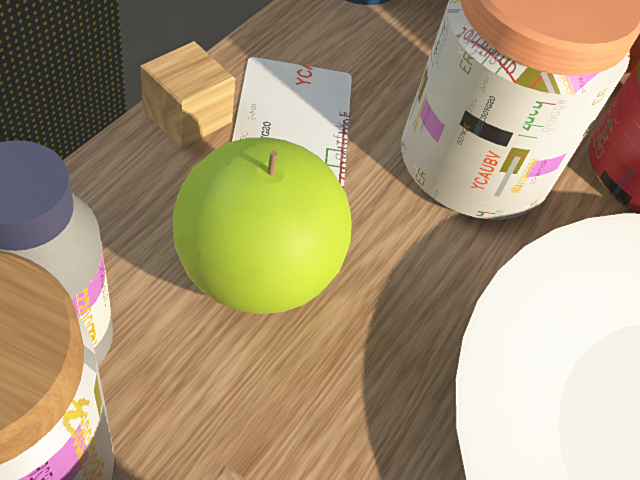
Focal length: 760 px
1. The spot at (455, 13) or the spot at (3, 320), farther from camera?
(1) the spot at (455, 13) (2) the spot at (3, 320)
1
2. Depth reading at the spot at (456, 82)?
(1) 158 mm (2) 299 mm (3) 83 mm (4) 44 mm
2
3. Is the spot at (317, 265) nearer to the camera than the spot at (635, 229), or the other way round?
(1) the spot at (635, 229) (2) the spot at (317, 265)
2
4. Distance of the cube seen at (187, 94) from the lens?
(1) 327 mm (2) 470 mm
1
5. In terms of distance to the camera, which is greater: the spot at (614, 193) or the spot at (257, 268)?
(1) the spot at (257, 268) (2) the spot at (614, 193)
2
